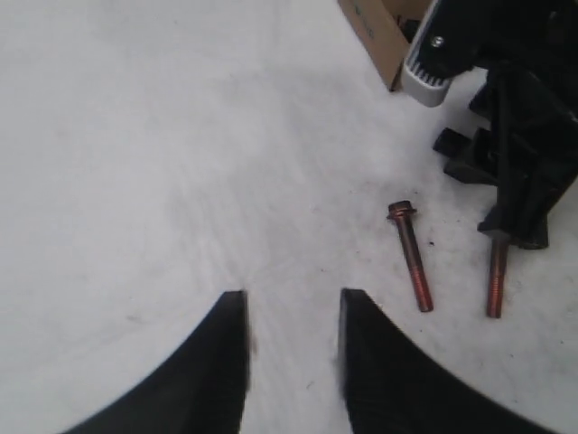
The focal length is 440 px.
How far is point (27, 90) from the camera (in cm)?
32.4
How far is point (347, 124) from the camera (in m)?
0.33
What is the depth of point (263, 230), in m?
0.31
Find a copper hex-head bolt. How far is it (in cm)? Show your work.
Location: (402, 210)
Endpoints: (399, 201), (419, 309)
Span in the image = √((419 − 399)² + (309 − 201)²) = 110 px
Physical span ≈ 7.2 cm
Depth = focal length × physical span ÷ span in the image = 440 × 7.2 ÷ 110 = 28.8 cm
